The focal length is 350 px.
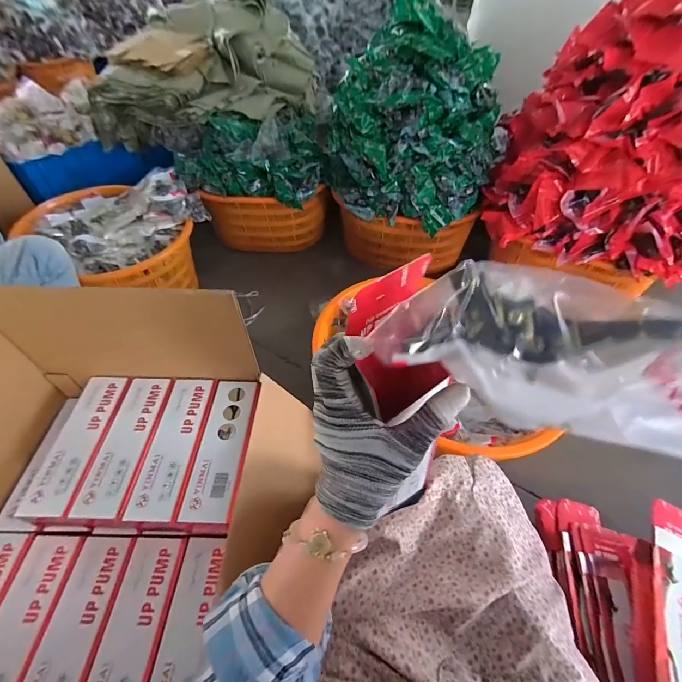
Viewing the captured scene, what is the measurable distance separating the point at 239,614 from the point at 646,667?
627 millimetres

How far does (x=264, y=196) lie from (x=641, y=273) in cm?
119.8

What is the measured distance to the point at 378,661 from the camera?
0.366 meters

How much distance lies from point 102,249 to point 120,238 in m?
0.065

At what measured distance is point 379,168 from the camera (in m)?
1.069

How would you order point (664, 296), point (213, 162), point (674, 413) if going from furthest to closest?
point (213, 162) > point (664, 296) > point (674, 413)

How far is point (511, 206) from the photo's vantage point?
1043 millimetres

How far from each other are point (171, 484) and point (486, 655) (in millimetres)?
470

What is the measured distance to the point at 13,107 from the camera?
140.2 cm

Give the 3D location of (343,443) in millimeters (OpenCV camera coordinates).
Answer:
(2, 75, 258)

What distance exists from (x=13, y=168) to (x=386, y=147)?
4.780ft

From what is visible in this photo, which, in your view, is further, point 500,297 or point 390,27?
point 390,27

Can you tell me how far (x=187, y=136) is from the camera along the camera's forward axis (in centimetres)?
147.8

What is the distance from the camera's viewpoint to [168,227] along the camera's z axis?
114.4cm

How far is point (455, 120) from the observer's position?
1036 mm

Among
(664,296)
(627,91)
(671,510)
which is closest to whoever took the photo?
(671,510)

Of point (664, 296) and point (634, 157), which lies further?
point (664, 296)

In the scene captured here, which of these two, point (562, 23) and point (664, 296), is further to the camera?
point (562, 23)

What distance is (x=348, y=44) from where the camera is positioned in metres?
1.980

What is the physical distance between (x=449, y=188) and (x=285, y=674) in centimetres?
112.1

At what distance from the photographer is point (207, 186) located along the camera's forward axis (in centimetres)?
125.6

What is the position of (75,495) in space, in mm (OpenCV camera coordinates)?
(-408, 239, 543)

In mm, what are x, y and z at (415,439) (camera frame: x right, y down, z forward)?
(53, 71, 254)
